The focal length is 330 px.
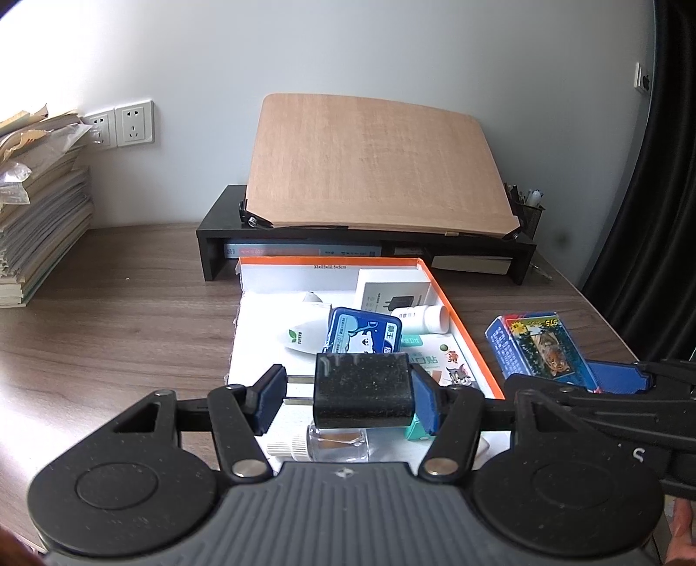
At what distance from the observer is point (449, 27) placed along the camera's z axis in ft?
1.353

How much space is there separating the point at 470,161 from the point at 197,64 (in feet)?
1.635

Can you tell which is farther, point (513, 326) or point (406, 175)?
point (406, 175)

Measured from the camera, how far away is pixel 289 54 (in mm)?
430

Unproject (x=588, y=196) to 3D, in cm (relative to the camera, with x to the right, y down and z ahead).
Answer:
(62.3, -25.8, 63.5)

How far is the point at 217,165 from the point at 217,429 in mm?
567

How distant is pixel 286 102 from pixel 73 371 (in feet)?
1.620

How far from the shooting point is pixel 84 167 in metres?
0.461

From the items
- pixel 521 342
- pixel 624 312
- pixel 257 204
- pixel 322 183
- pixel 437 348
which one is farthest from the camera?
pixel 624 312

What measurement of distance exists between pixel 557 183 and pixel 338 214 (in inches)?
22.67

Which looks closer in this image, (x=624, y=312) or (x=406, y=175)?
(x=406, y=175)

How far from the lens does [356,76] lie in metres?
0.465

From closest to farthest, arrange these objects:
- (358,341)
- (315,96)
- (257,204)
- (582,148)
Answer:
(358,341), (257,204), (315,96), (582,148)

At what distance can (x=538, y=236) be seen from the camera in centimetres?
68.7

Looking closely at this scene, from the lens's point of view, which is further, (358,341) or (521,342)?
(358,341)

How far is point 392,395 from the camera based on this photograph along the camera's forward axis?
12.9cm

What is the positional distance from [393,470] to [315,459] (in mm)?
175

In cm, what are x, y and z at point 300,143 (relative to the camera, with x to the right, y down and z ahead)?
(-6.7, -22.3, 43.3)

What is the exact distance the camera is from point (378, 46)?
1.427 feet

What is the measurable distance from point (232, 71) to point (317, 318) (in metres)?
0.462

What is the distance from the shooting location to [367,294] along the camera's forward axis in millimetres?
343

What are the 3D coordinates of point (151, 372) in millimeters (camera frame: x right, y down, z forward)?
(-197, 76, 279)

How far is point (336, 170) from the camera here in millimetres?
423
